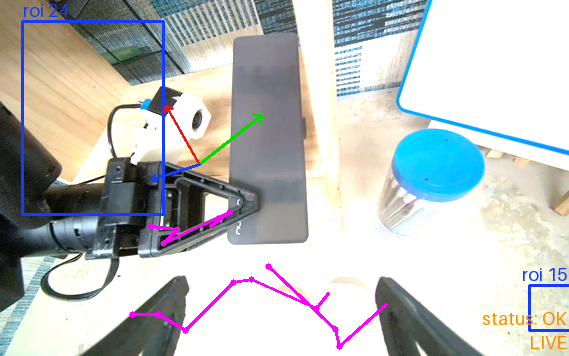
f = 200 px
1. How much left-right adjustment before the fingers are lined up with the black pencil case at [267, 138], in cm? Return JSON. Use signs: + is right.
{"right_cm": -1.5}
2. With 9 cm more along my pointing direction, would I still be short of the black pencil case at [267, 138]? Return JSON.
{"result": true}
